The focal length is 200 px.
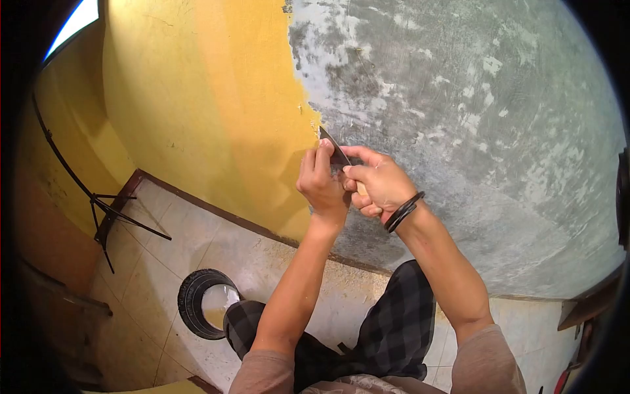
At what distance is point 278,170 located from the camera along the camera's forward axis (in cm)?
46.5

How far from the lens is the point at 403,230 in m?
0.236

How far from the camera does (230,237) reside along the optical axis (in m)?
0.852

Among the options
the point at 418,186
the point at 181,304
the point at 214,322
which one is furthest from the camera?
the point at 214,322

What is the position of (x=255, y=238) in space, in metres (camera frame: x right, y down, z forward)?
(-0.304, 0.179, 0.864)

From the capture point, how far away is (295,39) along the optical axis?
0.677ft

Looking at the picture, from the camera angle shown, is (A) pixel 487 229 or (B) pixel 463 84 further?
(A) pixel 487 229

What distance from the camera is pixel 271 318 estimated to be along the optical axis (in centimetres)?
28.5

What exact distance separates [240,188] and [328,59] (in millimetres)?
506

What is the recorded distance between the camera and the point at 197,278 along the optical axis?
1.778 feet

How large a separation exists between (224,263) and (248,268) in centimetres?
11.7

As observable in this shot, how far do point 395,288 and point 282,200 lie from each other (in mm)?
385

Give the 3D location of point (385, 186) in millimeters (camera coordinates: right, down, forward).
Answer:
(71, -14, 223)

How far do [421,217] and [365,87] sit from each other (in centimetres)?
18.2

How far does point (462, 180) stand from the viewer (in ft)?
0.959

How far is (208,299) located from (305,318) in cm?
50.0

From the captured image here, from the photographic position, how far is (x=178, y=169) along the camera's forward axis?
670mm

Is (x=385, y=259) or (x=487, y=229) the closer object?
(x=487, y=229)

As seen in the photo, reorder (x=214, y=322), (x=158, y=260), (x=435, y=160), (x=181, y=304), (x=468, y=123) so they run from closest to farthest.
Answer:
(x=468, y=123)
(x=435, y=160)
(x=181, y=304)
(x=214, y=322)
(x=158, y=260)

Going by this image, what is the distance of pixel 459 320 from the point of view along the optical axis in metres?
0.219

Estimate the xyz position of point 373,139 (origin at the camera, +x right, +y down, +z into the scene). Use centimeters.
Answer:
(7.9, -9.3, 30.5)

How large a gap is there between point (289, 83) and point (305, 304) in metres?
0.349

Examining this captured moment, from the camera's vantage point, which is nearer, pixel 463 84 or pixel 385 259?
pixel 463 84
